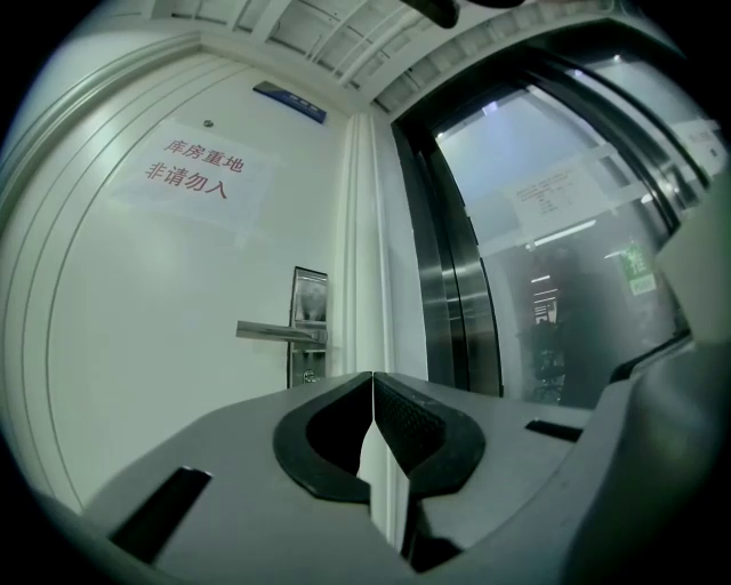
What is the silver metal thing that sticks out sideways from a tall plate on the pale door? A door handle
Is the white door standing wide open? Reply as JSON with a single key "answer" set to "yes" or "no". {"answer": "no"}
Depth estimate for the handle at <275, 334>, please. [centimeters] 20.2
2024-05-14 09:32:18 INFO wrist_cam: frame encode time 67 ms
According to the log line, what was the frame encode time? The frame encode time was 67 ms.
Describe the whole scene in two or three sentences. A gripper with dark-lined jaws is in front of a closed white door that has a paper sign with red Chinese characters and a metal lever handle. To the right is a dark-framed glass door with a paper notice and a green sticker on it. White beams or pipes run across the ceiling above.
